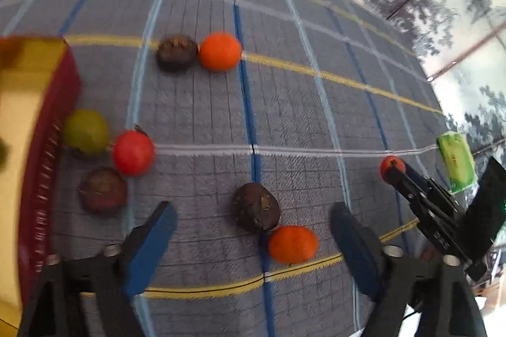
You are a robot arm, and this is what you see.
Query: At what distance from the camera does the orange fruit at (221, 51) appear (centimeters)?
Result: 19.1
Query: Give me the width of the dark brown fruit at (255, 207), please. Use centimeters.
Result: 3.9
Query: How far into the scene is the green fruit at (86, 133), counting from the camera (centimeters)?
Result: 12.0
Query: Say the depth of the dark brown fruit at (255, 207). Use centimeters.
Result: 15.4
